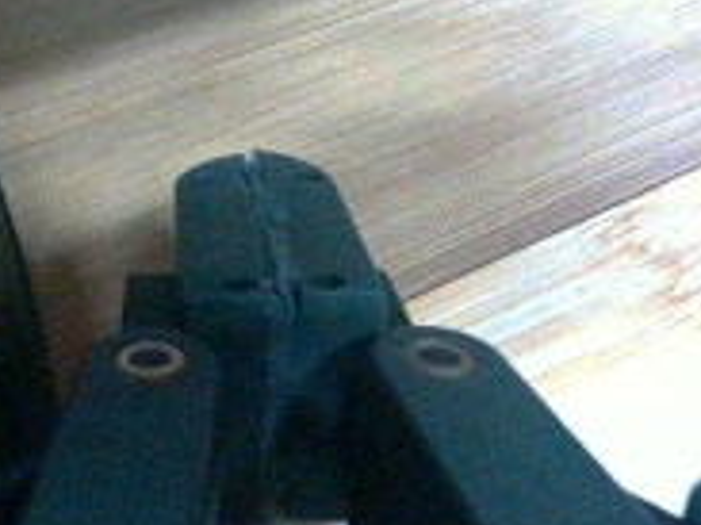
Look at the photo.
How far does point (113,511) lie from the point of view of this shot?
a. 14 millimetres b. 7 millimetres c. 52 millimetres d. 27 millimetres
c
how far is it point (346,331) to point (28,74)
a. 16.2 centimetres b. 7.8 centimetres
b
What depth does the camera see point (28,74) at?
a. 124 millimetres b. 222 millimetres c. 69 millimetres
a
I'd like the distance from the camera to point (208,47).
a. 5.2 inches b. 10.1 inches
a
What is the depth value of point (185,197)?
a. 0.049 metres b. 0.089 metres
b
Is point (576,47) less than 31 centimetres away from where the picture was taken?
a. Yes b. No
a
